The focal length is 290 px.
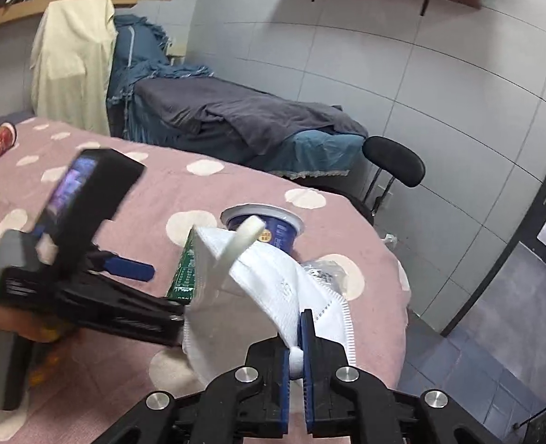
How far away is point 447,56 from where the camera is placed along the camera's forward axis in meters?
0.89

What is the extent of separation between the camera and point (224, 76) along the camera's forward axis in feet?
6.88

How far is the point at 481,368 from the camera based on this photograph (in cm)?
100.3

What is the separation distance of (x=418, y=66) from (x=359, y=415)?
1344 millimetres

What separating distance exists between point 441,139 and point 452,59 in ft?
1.21

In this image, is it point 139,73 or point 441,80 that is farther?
point 139,73

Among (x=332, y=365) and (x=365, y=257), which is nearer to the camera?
(x=332, y=365)

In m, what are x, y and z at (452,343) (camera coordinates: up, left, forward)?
(-0.598, -0.897, 1.134)

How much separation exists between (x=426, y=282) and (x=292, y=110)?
0.98 meters

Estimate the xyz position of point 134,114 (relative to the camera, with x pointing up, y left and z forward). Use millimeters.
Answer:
(742, 944, 1687)

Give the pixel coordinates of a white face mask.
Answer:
[276,292]

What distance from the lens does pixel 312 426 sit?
60mm

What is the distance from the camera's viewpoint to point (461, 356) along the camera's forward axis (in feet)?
3.50

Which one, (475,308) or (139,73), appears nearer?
(475,308)

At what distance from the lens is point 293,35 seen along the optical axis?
1.48m

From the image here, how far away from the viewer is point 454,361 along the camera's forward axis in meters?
1.04

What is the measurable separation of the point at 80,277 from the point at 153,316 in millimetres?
53

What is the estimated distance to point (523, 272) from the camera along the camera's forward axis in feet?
7.22
